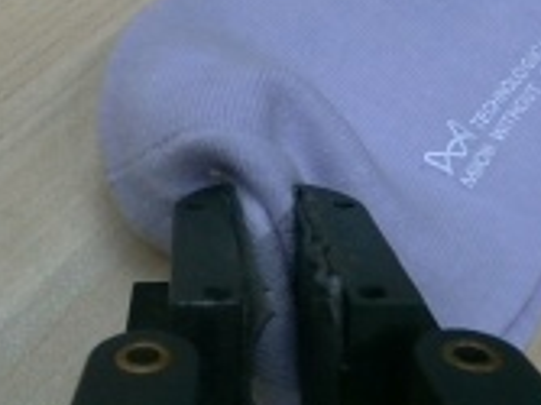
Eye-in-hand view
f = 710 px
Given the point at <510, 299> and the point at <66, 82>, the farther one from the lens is the point at <66, 82>.
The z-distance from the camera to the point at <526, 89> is 0.135 m.
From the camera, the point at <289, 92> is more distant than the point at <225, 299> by 0.038 m.
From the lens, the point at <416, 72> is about 0.131 m away.
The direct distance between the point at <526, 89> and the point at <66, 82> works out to 0.086 m.
